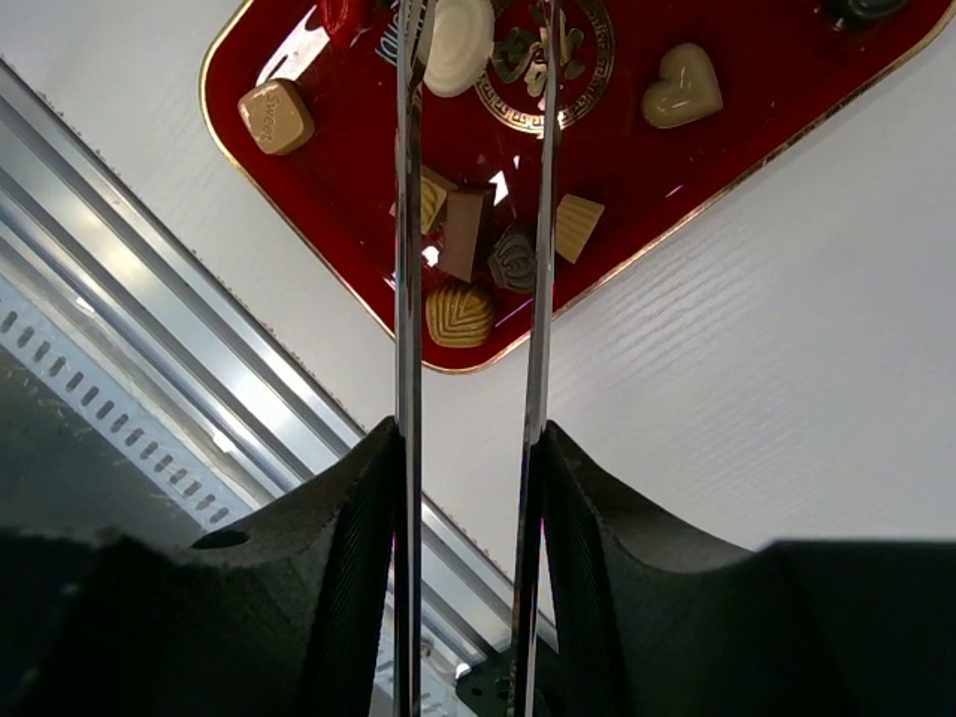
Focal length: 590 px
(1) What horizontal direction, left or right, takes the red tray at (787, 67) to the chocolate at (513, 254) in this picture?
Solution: Left.
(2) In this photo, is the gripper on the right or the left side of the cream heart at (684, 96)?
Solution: Left.
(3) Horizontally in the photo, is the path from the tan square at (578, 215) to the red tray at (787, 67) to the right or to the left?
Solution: Right.
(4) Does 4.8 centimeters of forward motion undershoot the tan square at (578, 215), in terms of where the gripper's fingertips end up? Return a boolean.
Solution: True
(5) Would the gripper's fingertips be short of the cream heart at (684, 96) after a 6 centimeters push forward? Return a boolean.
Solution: True
